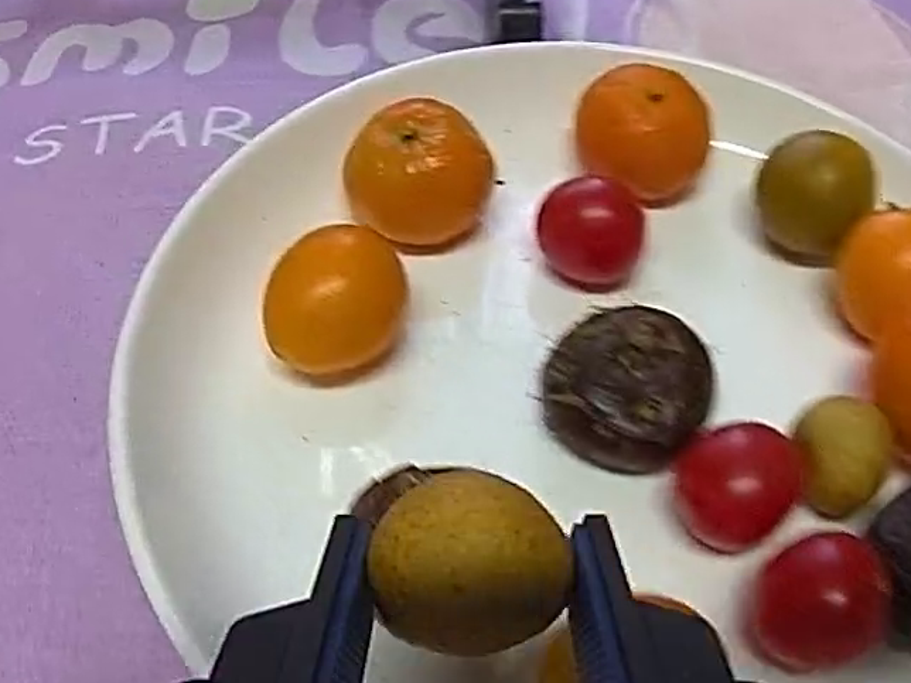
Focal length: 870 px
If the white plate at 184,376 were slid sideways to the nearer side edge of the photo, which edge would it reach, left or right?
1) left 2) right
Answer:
1) left
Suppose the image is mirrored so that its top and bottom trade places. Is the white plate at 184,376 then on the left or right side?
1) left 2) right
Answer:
1) left
